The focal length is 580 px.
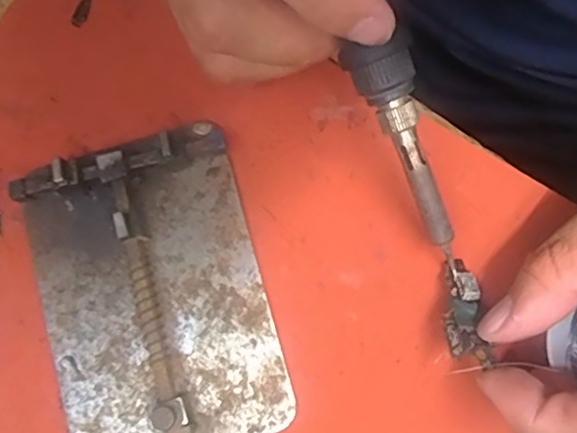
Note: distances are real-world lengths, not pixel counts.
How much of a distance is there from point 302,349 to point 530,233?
9.4 cm

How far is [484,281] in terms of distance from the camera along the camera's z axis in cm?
20.7

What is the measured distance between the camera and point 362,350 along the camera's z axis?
8.17 inches

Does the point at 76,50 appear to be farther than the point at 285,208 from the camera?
Yes

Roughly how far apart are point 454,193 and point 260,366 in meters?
0.096

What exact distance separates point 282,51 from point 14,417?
16.1cm

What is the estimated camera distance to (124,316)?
21.6cm

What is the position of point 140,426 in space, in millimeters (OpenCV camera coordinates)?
(-52, 75, 208)

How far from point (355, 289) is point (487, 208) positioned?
0.191 feet

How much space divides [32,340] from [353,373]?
0.393 feet

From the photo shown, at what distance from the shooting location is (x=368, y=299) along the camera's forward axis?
21.2cm

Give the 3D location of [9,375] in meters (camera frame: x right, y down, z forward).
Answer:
(-0.102, 0.058, 0.219)

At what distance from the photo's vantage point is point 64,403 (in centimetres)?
21.1

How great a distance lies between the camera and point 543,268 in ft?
0.577

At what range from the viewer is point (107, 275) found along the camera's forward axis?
0.719 feet

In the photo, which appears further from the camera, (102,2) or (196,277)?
(102,2)

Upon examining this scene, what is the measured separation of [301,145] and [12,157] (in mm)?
113

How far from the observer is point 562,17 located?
0.317m

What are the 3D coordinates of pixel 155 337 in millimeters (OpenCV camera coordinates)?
(-46, 42, 205)

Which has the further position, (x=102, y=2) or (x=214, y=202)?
(x=102, y=2)

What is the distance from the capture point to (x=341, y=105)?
0.226 meters
